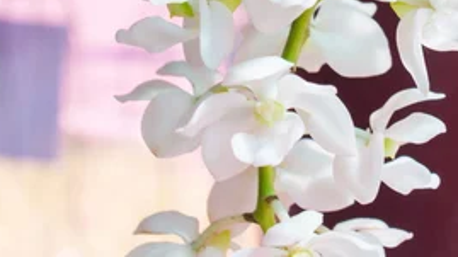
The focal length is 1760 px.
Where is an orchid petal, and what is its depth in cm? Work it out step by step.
Position in the image: (154, 34)
Endpoints: (116, 38), (194, 34)
Span in pixels = sqrt((194 - 116)^2 + (38 - 34)^2) = 78 px
True span: about 2.2 cm
Depth = focal length * true span / span in pixels = 1760 * 2.2 / 78 = 49.6 cm
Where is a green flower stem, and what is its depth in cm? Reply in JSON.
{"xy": [305, 22], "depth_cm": 48.7}
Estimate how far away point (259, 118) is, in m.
0.480
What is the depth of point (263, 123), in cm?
48.0
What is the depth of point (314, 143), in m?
0.500
